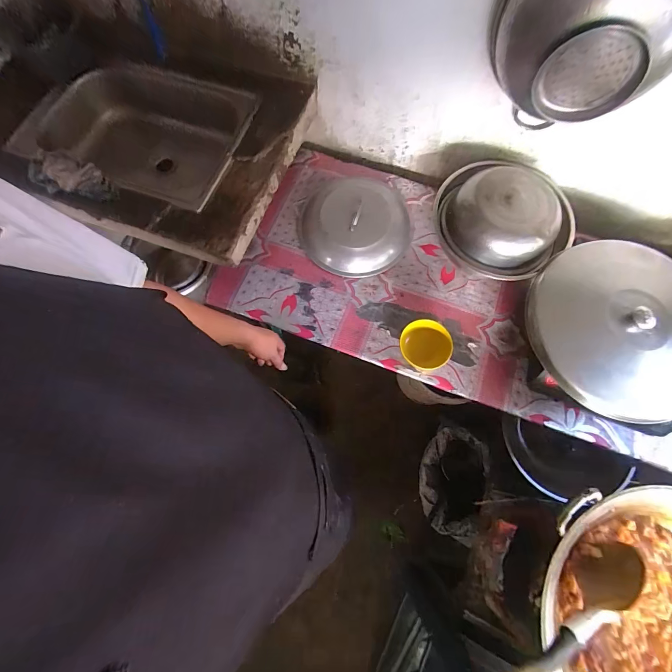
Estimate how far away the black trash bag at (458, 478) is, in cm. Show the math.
Opposite edges: (469, 431), (436, 532)
True size ≈ 39.7 cm
Size in the image = √((469 − 436)² + (532 − 431)²) = 106 px
Focal length ≈ 330 px
Depth = focal length × true size ÷ size in the image = 330 × 39.7 ÷ 106 = 123.6 cm
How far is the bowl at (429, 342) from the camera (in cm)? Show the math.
Opposite edges: (399, 345), (453, 345)
True size ≈ 12.4 cm
Size in the image = 453 − 399 = 54 px
Depth = focal length × true size ÷ size in the image = 330 × 12.4 ÷ 54 = 75.8 cm
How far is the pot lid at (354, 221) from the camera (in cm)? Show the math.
Opposite edges: (298, 229), (411, 229)
True size ≈ 29.9 cm
Size in the image = 411 − 298 = 113 px
Depth = focal length × true size ÷ size in the image = 330 × 29.9 ÷ 113 = 87.3 cm
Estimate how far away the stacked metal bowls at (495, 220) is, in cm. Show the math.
Opposite edges: (434, 220), (575, 220)
True size ≈ 33.0 cm
Size in the image = 575 − 434 = 141 px
Depth = focal length × true size ÷ size in the image = 330 × 33.0 ÷ 141 = 77.2 cm
